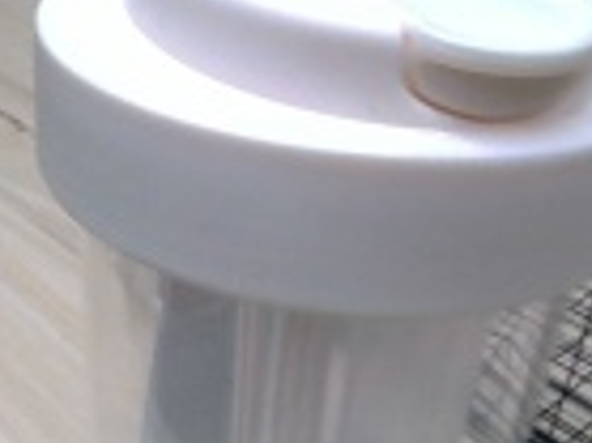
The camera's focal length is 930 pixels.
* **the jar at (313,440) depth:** 11.6cm.
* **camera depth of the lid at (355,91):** 9.5cm.
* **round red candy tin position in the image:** Not in frame.
